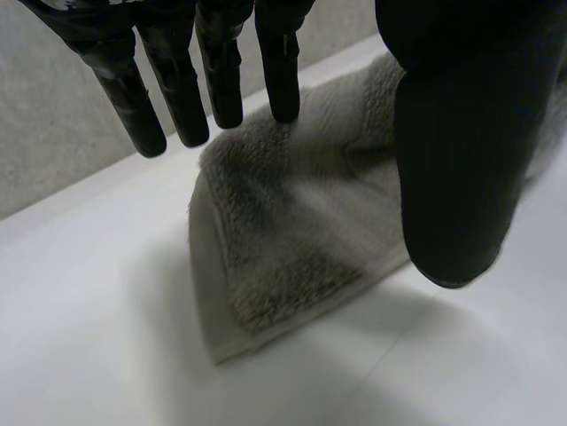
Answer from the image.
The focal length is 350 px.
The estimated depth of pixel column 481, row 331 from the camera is 182 millimetres.
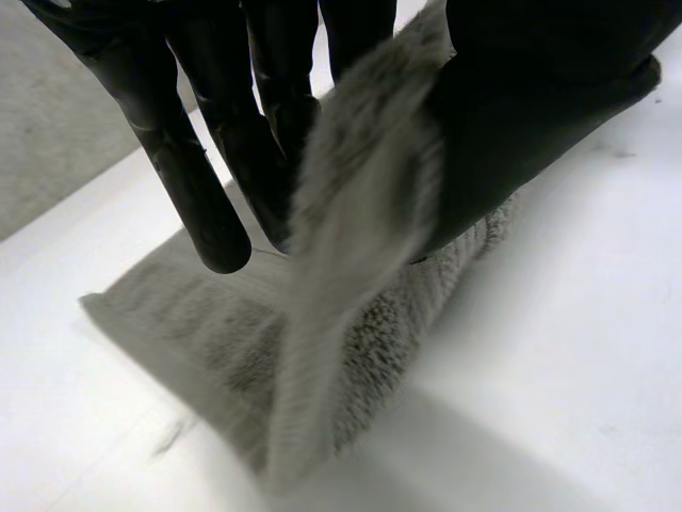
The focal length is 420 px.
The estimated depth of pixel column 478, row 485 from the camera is 175 millimetres.
